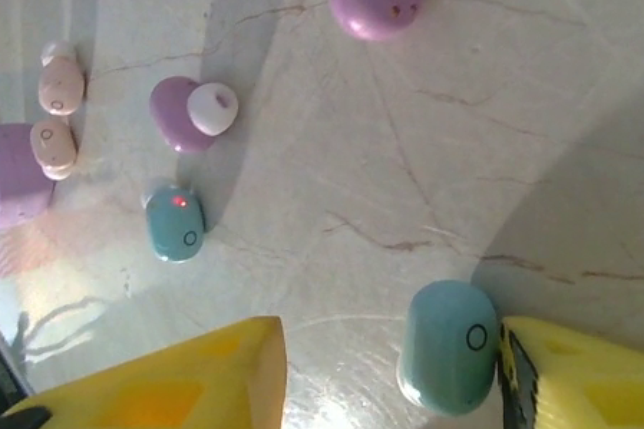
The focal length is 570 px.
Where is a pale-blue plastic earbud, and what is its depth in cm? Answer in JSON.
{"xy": [449, 347], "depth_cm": 9.2}
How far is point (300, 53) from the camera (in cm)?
12.2
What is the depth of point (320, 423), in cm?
14.3
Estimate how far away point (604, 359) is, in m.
0.073
